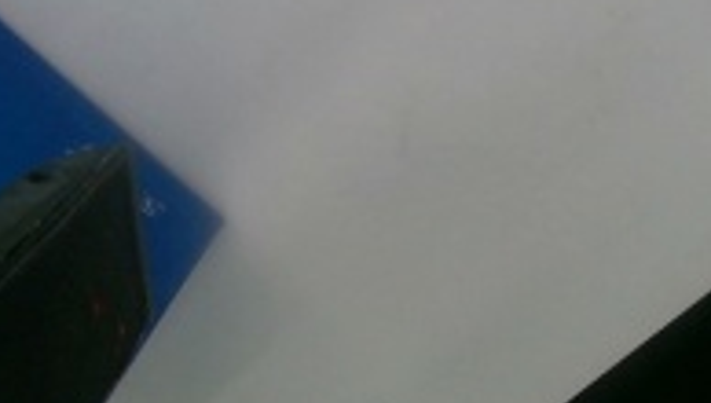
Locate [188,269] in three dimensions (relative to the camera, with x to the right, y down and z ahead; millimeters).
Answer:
(-56, 23, 281)

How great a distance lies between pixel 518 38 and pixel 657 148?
0.067m

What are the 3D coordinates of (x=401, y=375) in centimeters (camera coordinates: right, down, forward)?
(1.9, 7.0, 32.8)

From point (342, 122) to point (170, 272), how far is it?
78mm

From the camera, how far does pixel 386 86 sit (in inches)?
11.11

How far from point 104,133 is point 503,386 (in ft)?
0.601

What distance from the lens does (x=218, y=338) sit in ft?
1.066

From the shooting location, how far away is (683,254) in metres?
0.300

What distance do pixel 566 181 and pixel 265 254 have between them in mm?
117

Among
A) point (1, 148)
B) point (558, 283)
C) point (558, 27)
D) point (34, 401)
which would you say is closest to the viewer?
point (34, 401)

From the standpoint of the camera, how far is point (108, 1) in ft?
0.894

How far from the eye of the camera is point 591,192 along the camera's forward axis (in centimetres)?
29.4

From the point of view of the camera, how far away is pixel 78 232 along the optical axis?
0.274 feet

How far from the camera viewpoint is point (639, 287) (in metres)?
0.307

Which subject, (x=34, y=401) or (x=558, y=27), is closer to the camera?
(x=34, y=401)

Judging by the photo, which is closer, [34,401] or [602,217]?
[34,401]

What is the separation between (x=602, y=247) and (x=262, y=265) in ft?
0.429

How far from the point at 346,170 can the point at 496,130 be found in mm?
57

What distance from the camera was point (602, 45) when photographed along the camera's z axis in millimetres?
273

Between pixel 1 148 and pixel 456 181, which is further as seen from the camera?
pixel 456 181

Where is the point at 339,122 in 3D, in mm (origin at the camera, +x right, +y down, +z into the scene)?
(-5, -29, 288)

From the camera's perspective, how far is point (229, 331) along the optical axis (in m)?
0.323

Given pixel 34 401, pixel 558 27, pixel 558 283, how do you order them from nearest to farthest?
pixel 34 401, pixel 558 27, pixel 558 283
